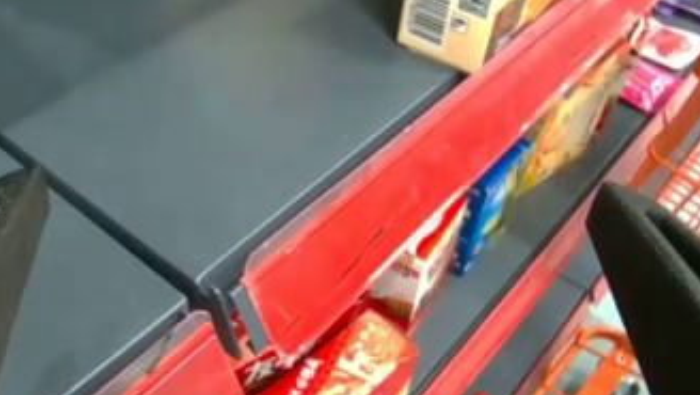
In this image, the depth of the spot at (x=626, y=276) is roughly 11.9 cm.
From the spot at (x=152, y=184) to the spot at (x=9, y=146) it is 6.6 cm.
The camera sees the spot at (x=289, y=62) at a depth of 31.9 cm.
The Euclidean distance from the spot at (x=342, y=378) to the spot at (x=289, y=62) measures 30.7 cm.
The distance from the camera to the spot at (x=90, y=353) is 20.4 cm.
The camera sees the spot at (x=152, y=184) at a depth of 25.6 cm.
